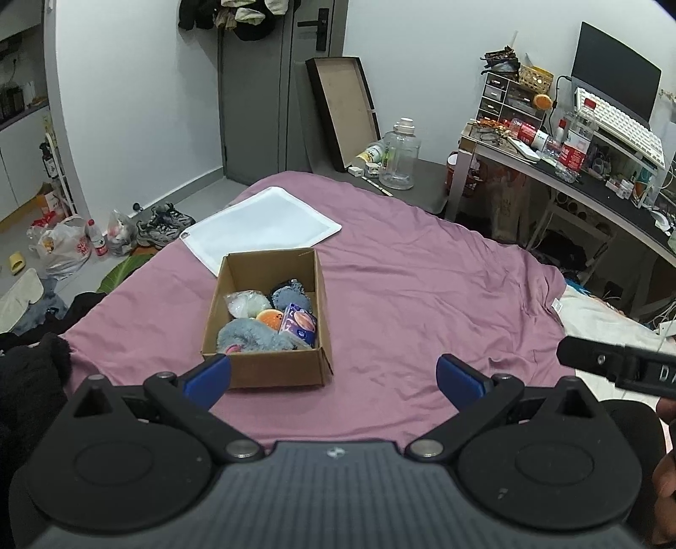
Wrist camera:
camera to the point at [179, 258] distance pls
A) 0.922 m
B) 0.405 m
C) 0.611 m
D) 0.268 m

C

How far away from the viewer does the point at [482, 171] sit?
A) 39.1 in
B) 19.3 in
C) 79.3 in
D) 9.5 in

A

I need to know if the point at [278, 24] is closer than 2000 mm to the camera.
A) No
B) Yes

B

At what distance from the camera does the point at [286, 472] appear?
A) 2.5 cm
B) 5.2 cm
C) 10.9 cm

B

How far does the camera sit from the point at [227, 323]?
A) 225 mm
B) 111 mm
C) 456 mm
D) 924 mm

C

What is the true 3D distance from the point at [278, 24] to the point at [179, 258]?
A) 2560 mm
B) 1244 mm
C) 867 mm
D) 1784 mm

B

